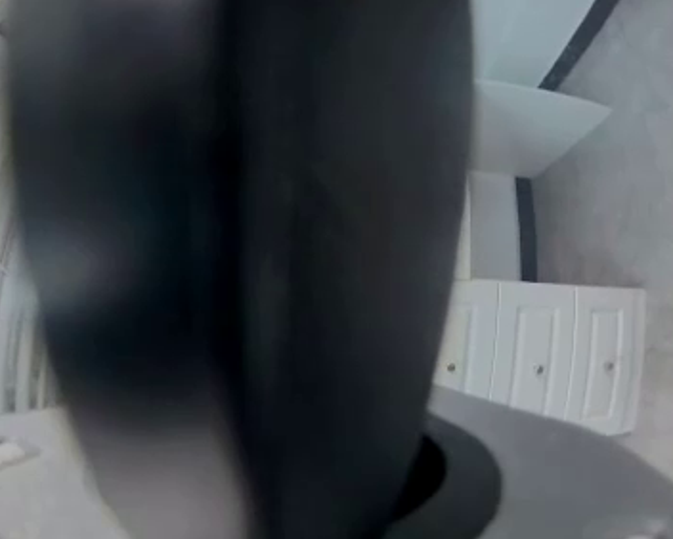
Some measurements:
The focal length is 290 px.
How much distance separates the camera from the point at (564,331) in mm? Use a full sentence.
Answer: The camera sees the point at (564,331) at a depth of 620 millimeters.
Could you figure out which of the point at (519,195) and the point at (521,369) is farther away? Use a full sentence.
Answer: Ranking the point at (519,195) and the point at (521,369) by depth, the farther comes out as the point at (519,195).
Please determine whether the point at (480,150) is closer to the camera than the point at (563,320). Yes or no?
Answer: No
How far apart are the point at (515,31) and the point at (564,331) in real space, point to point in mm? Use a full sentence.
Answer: The 3D distance between the point at (515,31) and the point at (564,331) comes to 950 millimeters.
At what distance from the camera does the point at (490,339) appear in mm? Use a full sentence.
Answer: Measured from the camera, the point at (490,339) is 630 millimeters away.
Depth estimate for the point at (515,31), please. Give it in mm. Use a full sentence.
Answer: From where the picture was taken, the point at (515,31) is about 716 millimeters away.
